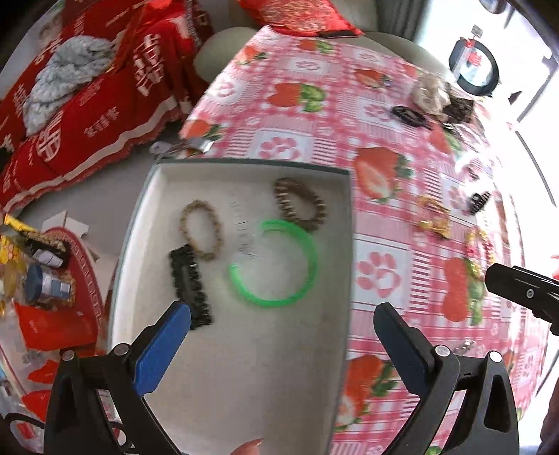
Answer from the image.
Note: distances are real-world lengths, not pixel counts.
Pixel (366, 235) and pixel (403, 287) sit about 7 cm from each other.
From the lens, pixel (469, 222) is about 21 cm away.
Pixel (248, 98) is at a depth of 29 cm.
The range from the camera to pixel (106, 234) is 80 cm.
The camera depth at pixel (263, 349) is 17 cm.
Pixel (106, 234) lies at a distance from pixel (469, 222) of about 122 cm.
